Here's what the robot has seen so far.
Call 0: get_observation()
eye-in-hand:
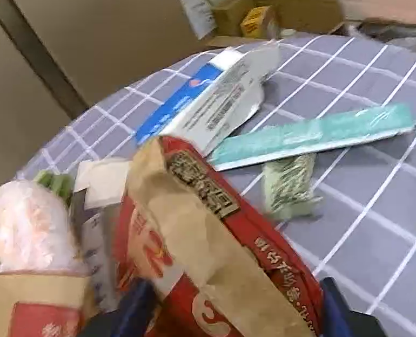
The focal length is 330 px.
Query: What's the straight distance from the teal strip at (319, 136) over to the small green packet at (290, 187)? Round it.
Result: 0.04m
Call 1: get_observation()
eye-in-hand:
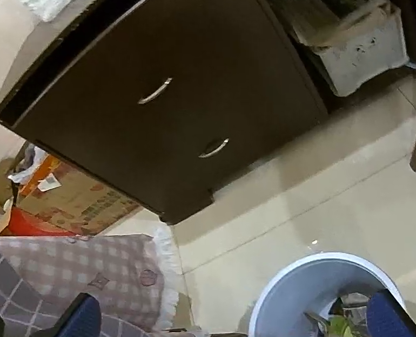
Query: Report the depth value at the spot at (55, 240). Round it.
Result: 0.38m
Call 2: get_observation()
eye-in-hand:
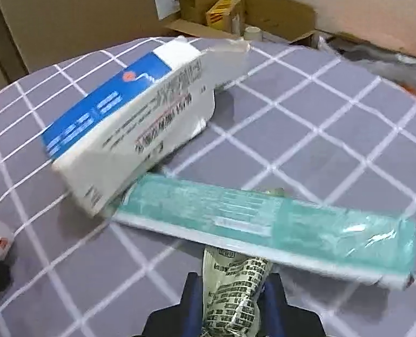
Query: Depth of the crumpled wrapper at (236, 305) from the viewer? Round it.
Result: 0.11m
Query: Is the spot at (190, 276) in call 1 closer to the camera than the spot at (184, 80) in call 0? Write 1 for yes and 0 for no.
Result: 0
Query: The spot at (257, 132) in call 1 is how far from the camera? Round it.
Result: 0.81m
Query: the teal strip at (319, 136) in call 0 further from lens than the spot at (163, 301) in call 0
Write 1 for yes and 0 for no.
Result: 1
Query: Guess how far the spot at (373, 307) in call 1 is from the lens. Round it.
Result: 0.10m
